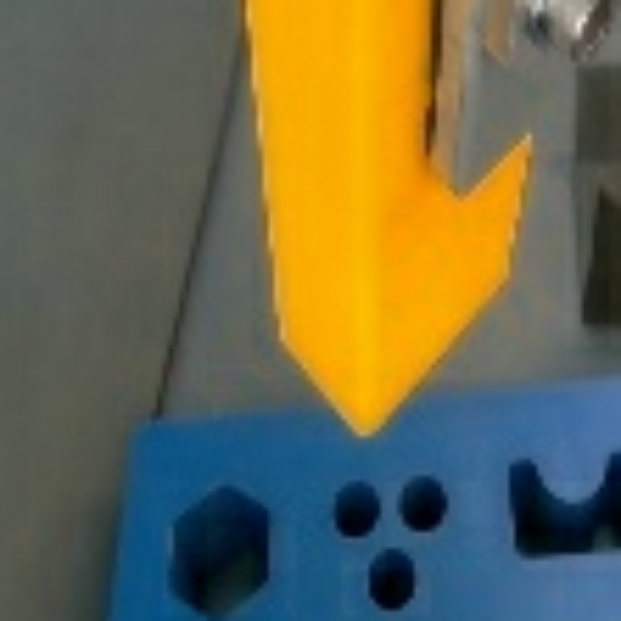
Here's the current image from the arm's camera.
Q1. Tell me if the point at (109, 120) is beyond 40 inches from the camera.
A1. no

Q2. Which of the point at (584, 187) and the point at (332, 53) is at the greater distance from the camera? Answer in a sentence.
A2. The more distant is the point at (584, 187).

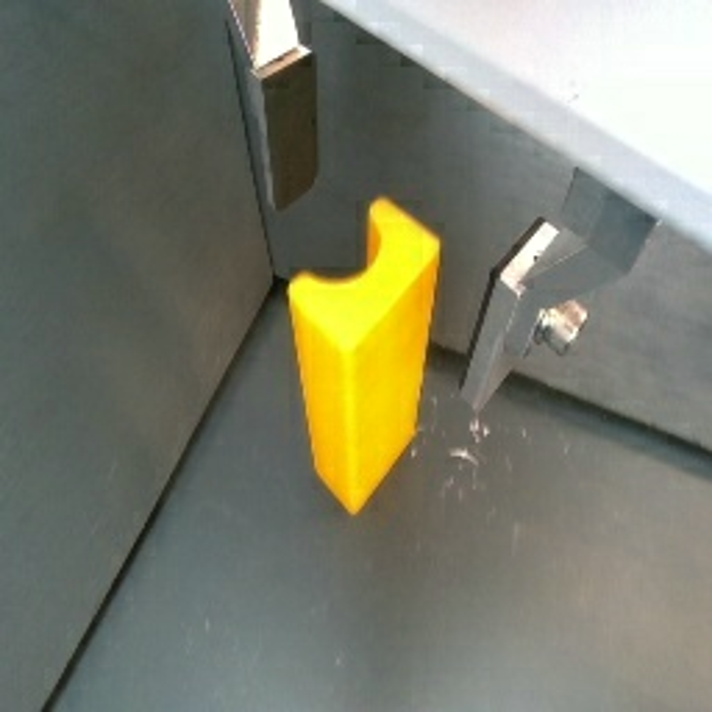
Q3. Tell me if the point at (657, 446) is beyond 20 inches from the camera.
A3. no

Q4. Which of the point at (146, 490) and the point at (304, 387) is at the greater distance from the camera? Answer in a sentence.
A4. The more distant is the point at (146, 490).

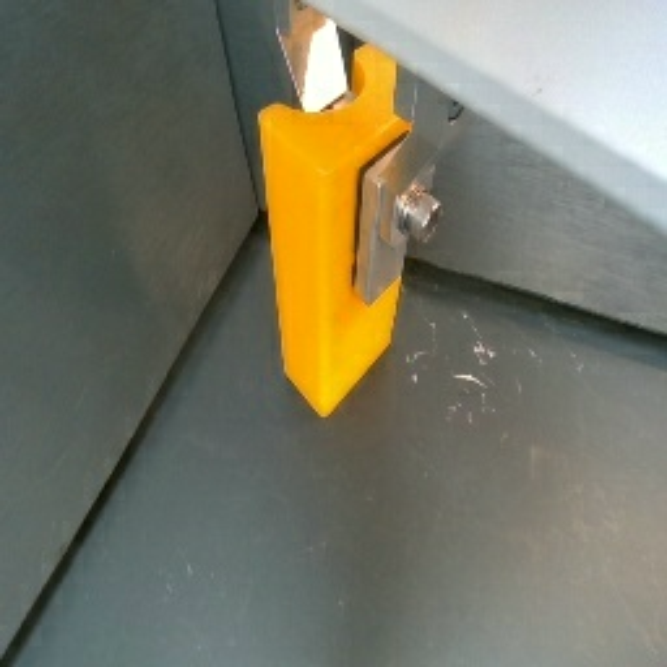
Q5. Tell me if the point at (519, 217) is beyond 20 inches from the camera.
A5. no

